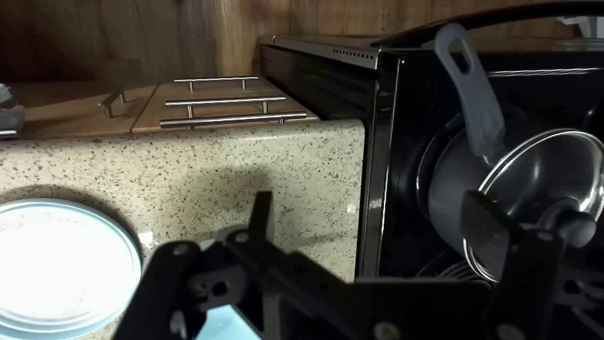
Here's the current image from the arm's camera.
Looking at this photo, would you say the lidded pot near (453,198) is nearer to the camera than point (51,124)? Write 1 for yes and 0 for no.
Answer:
1
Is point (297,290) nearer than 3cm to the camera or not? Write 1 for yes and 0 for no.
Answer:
0
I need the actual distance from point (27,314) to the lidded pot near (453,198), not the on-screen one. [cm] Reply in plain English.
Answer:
Between point (27,314) and the lidded pot near (453,198), the distance is 52.7cm.
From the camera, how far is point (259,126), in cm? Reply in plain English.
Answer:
The distance between the lens and point (259,126) is 42.9cm.
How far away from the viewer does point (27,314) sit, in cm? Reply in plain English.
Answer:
Point (27,314) appears at a camera distance of 41.8cm.
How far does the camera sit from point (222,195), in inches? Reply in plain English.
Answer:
From the lens, point (222,195) is about 17.1in away.
